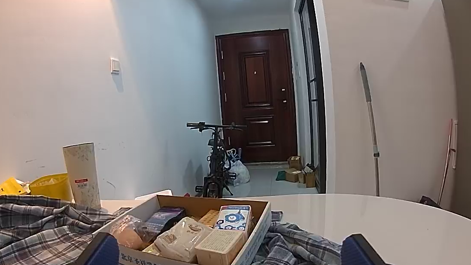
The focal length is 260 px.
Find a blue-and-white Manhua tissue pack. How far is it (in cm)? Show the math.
Location: (234, 216)
Opposite edges: (218, 213), (250, 222)
Span in the image = sqrt((250 - 218)^2 + (222 - 213)^2) = 33 px
Physical span ≈ 5.1 cm
Depth = focal length * physical span / span in the image = 260 * 5.1 / 33 = 40.2 cm
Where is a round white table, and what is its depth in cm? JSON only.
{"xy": [392, 228], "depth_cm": 38.8}
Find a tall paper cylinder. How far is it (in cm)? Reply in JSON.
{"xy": [82, 174], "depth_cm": 55.6}
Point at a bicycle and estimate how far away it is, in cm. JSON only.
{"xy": [218, 159], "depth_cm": 263.1}
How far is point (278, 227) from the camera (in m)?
0.394
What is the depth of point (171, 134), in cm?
229.1
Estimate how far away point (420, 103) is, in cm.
132.6
